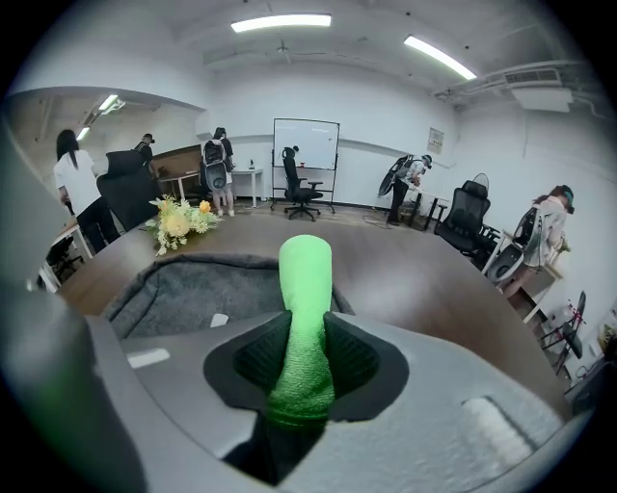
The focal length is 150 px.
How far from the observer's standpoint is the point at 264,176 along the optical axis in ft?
9.82

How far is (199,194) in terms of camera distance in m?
2.80

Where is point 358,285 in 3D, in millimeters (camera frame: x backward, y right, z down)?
(-242, 87, 78)

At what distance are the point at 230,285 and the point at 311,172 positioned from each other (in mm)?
2985

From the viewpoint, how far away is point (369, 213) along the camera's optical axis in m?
2.96

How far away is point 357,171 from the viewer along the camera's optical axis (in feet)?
9.25

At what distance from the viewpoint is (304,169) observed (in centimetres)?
275.5

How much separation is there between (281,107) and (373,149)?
2.04 m

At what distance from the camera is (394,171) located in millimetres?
2180

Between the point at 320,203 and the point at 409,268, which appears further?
the point at 320,203

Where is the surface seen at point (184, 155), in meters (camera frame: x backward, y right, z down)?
(-2.639, -3.055, -2.121)

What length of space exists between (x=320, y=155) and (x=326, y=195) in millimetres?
835

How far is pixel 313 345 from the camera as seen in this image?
89 millimetres

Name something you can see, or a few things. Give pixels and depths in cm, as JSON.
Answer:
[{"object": "rolled green cloth", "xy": [304, 278], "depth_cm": 11.4}, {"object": "backpack", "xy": [183, 295], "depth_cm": 15.3}]

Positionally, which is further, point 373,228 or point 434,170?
point 434,170

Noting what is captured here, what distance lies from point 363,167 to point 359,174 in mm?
192

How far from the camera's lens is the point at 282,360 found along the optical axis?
0.08m

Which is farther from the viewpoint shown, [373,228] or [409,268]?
[373,228]
